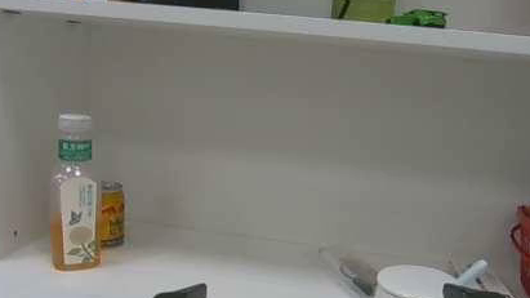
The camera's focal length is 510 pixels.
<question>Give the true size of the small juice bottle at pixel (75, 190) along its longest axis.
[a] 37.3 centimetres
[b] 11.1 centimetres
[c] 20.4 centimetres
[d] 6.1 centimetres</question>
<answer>[c] 20.4 centimetres</answer>
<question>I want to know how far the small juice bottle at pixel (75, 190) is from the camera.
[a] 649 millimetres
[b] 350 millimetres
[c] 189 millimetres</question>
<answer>[a] 649 millimetres</answer>
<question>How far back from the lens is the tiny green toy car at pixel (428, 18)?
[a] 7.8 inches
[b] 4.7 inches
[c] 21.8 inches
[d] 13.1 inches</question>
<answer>[c] 21.8 inches</answer>
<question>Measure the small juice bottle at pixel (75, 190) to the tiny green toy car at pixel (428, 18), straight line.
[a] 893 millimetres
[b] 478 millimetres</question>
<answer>[b] 478 millimetres</answer>
